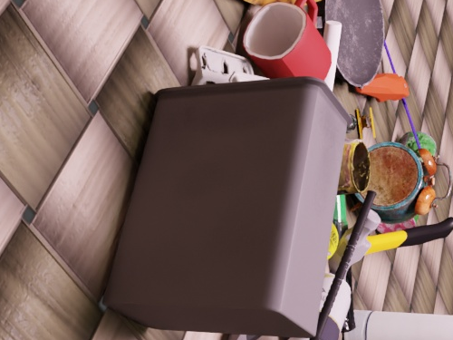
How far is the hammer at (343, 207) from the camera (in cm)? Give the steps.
Edges: (354, 108), (343, 330)
Real size parallel to the image plane ~ 32.6 cm
Size in the image = sqrt((354 - 343)**2 + (330 - 108)**2) = 222 px
Focal length ~ 830 px
Depth = focal length * real size / size in the image = 830 * 32.6 / 222 = 121.9 cm
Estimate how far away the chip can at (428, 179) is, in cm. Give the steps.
Edges: (421, 131), (403, 229)
Real size parallel to the image plane ~ 17.7 cm
Size in the image = sqrt((421 - 403)**2 + (229 - 131)**2) = 100 px
Depth = focal length * real size / size in the image = 830 * 17.7 / 100 = 146.9 cm
